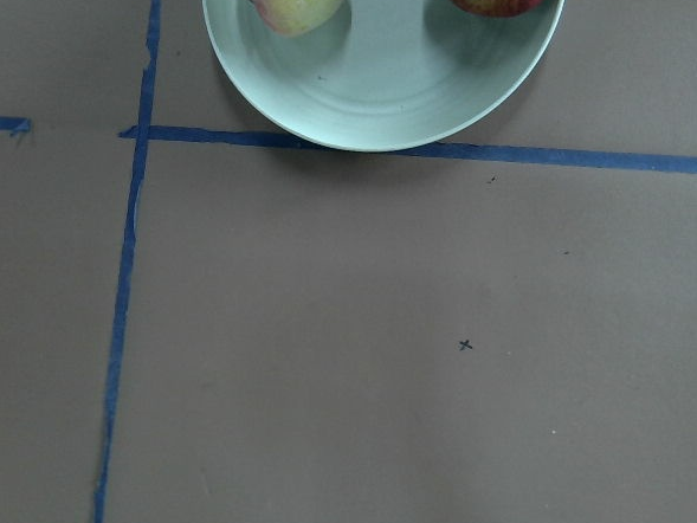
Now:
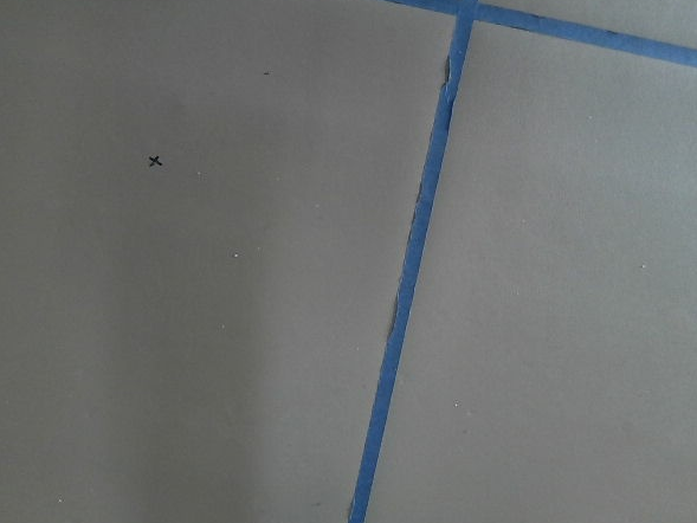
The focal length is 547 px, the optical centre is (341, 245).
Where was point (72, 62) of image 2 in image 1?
[383, 261]
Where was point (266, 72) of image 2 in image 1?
[567, 252]
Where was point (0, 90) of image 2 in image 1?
[320, 292]
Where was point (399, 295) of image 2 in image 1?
out of view
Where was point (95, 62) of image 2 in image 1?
[403, 259]
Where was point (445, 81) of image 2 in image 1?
out of view
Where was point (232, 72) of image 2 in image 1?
[533, 255]
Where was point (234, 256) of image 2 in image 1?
[552, 432]
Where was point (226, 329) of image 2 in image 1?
[550, 509]
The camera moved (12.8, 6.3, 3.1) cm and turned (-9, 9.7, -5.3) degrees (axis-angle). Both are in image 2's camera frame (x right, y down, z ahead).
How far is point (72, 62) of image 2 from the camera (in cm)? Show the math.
In image 1: (383, 261)
Lens distortion: small
Without the rotation = (383, 261) rotated by (9, -9.7, 5.3) degrees = (292, 174)
Parallax in x = 292 - 72 = 220 px
Pixels from centre = 292 - 341 = -49 px
Depth = (focal length * move right - pixels from centre * move ahead) / parallax = (547 * 12.8 - (-49) * 3.1) / 220 = (7001.6 - (-151.9)) / 220 = 7153.5 / 220 = 32.5 cm
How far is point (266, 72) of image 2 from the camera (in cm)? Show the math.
In image 1: (567, 252)
Lens distortion: small
Without the rotation = (567, 252) rotated by (9, -9.7, 5.3) degrees = (468, 183)
Parallax in x = 468 - 266 = 202 px
Pixels from centre = 468 - 341 = 127 px
Depth = (focal length * move right - pixels from centre * move ahead) / parallax = (547 * 12.8 - 127 * 3.1) / 202 = (7001.6 - 393.7) / 202 = 6607.9 / 202 = 32.7 cm
